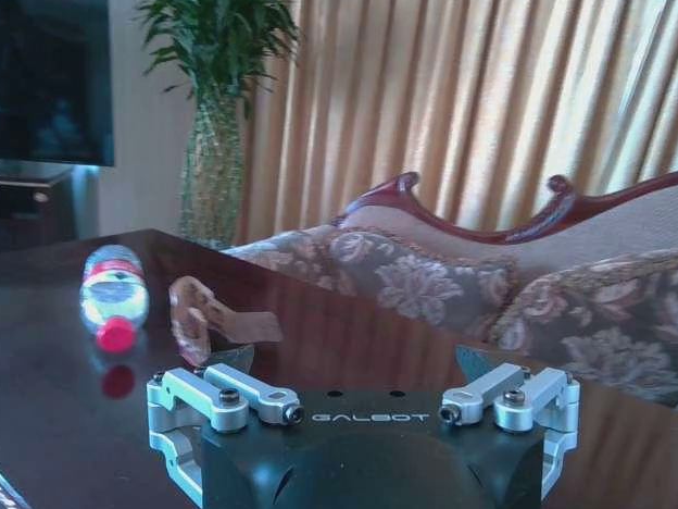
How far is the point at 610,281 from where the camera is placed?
4.137 ft

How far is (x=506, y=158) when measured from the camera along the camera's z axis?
207.6cm

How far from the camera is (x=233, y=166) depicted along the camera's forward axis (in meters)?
2.158

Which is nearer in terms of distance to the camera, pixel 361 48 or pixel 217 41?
pixel 217 41

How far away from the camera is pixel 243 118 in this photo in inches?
89.79

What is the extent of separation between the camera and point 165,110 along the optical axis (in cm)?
275.0

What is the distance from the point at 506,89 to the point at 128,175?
2.225 metres

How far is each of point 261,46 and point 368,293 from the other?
51.86 inches

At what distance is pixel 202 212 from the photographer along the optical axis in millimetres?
2263

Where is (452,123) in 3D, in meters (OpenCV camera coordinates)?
(0.580, -0.669, 2.171)

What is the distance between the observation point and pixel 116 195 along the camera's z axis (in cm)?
260.3

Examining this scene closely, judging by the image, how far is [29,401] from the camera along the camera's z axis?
353 mm

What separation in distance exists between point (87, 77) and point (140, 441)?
2.324 meters

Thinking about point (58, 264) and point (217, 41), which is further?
point (217, 41)

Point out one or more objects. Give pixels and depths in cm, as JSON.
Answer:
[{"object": "bottle", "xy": [112, 301], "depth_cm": 46.0}]

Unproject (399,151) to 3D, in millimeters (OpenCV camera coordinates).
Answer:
(336, -572, 2370)

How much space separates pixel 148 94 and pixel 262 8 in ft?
3.724

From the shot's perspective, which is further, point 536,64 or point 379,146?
point 379,146
